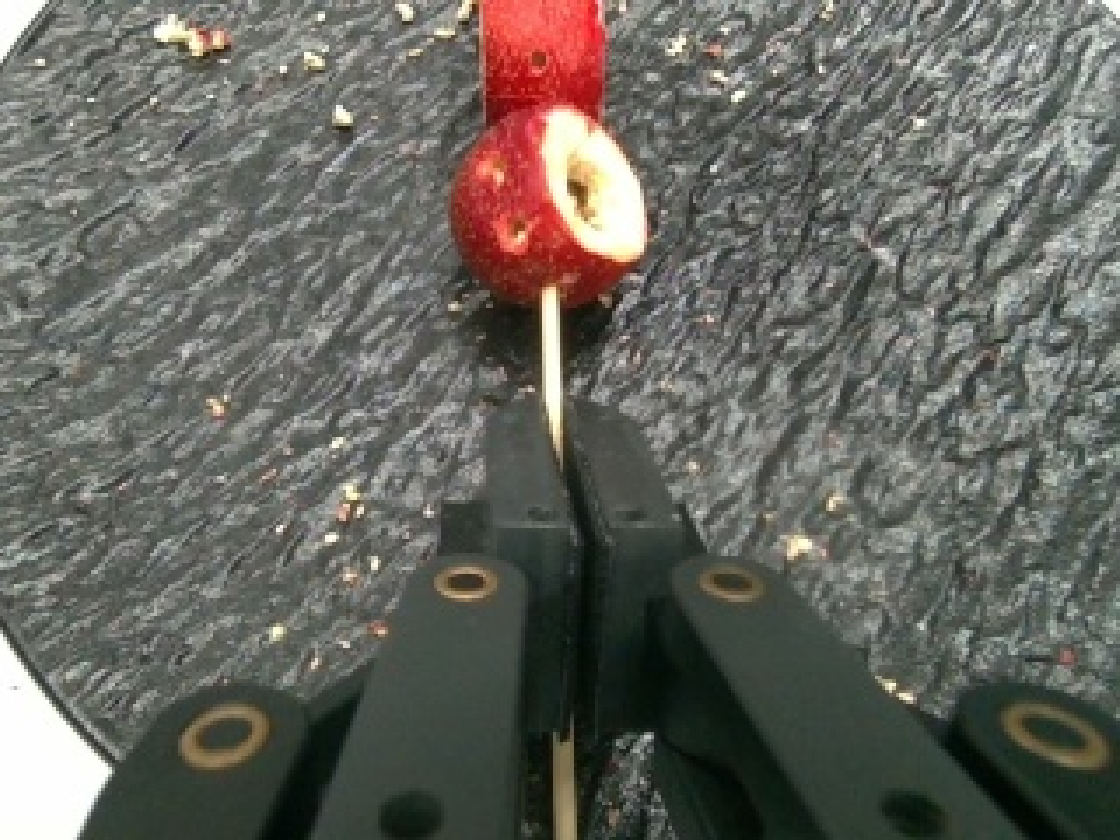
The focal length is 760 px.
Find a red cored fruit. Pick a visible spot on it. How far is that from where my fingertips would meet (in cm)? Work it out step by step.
Where the fingertips would meet: pixel (541, 471), depth ≈ 11.4 cm
Red cored fruit: pixel (544, 201), depth ≈ 9.4 cm
Forward = object depth - fingertip depth = 9.4 - 11.4 = -2.0 cm
Right of the fingertips ≈ -0.1 cm
Down from the fingertips ≈ -3.5 cm
Straight-line distance = √(forward² + right² + down²) = √((-2.0)² + (-0.1)² + (-3.5)²) = 4.0 cm
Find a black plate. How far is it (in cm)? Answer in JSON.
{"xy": [901, 348], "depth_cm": 12.6}
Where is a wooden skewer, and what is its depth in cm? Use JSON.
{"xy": [565, 796], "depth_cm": 8.2}
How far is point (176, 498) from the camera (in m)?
0.108
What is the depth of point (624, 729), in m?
0.080
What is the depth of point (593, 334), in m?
0.128
